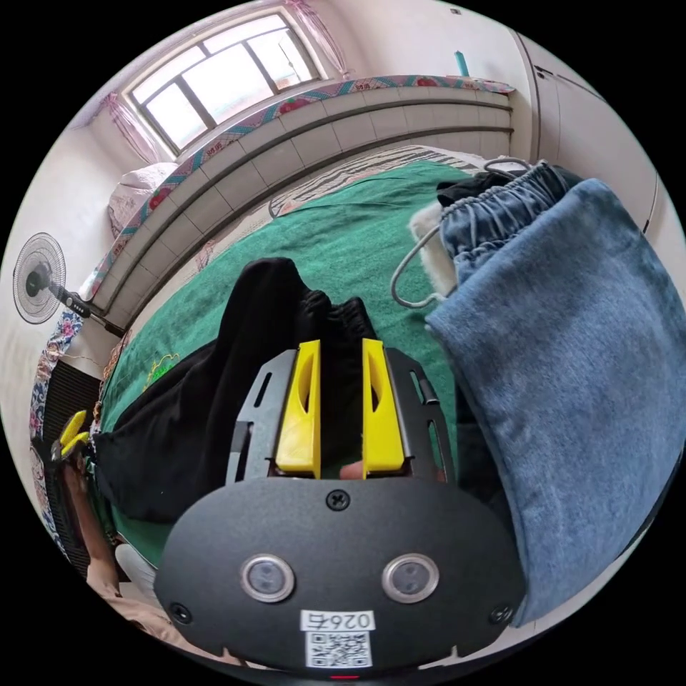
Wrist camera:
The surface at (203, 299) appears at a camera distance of 0.501 metres.
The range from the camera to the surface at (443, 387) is 0.225 metres.
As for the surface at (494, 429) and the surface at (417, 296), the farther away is the surface at (417, 296).
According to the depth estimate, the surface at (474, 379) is 0.143 metres from the camera.
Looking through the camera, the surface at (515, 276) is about 0.135 metres away.
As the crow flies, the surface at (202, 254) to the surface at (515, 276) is 1.073 metres.
